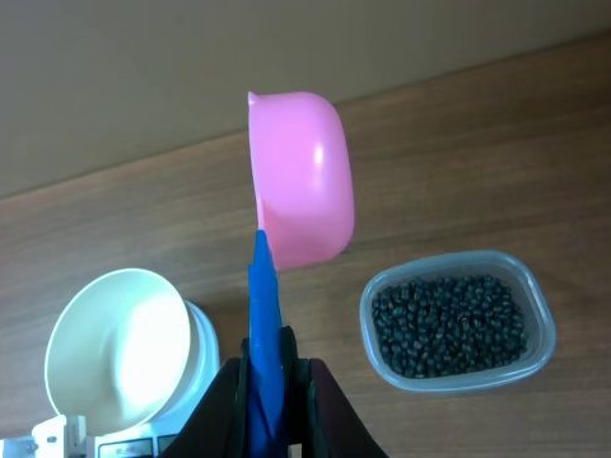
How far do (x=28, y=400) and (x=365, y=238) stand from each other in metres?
0.484

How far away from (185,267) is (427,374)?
1.082ft

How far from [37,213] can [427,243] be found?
609 millimetres

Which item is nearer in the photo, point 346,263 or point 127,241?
point 346,263

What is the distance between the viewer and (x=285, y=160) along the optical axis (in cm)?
13.7

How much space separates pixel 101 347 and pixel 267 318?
453mm

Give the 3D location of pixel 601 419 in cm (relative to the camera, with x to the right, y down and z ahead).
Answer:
(26.8, 17.3, 39.1)

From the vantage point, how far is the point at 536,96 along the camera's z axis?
551 mm

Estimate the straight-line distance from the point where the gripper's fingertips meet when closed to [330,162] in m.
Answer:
0.074

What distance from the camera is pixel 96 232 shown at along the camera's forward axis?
0.608 metres

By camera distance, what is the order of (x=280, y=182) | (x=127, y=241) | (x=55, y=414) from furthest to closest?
(x=127, y=241) > (x=55, y=414) > (x=280, y=182)

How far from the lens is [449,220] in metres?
0.502

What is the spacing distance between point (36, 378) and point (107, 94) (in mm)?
391

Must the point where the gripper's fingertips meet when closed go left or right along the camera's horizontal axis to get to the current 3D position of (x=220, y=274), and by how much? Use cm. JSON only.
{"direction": "left", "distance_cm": 10.4}

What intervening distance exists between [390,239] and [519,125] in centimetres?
22.4

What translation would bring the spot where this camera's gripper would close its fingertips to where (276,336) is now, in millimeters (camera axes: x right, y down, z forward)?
(0, -11, -4)

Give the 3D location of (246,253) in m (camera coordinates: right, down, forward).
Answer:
(-0.078, 0.033, 0.538)

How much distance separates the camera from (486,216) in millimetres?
494

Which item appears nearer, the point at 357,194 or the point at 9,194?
the point at 357,194

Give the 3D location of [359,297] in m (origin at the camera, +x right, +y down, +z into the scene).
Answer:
(0.062, 0.079, 0.484)

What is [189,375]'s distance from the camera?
1.338 ft

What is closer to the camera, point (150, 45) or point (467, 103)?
point (150, 45)

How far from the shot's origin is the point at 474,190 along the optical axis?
512 mm

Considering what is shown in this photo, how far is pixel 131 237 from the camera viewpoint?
1.931 feet

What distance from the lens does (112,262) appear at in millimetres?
577

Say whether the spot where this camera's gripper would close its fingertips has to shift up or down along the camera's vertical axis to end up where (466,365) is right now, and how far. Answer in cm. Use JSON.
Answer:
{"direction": "down", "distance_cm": 9.1}

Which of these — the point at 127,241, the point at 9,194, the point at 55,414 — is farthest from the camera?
the point at 9,194
